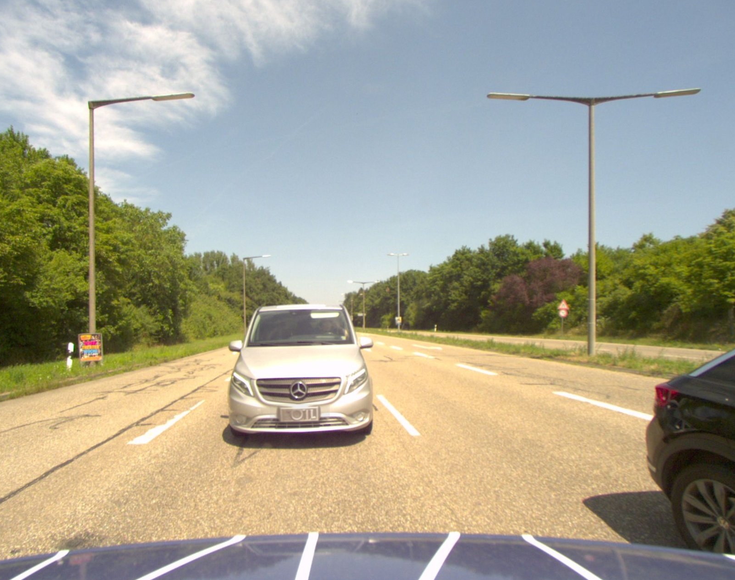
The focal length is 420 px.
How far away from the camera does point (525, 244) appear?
51.2 metres

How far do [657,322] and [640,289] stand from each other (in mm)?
2558

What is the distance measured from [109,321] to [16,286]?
969 centimetres

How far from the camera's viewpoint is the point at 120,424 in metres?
6.45

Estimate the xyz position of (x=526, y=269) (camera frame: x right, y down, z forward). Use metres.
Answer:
(17.30, -2.11, 49.85)

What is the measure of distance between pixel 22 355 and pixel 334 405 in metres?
17.4

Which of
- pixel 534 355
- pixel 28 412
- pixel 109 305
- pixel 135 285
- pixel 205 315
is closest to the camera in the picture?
pixel 28 412

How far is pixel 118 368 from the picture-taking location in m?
13.0

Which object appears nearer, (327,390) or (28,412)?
(327,390)

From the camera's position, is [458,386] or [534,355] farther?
[534,355]

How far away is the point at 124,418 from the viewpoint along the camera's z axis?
22.5 ft

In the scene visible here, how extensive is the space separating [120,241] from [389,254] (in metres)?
29.7

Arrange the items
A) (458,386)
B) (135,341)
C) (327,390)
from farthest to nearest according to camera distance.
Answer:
(135,341) → (458,386) → (327,390)

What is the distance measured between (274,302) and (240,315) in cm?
1402

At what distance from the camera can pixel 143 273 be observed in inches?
1099

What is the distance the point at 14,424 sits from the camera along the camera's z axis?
6387mm

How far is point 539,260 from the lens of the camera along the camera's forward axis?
49.0 m

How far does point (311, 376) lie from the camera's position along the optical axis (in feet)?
16.1

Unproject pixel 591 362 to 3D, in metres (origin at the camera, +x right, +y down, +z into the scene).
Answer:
(6.95, 2.37, 14.12)

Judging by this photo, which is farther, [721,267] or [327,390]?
[721,267]

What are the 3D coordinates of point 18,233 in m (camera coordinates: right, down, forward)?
(-12.14, -1.96, 13.16)

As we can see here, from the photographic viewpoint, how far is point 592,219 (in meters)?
15.1

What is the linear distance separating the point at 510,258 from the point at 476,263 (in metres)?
8.05
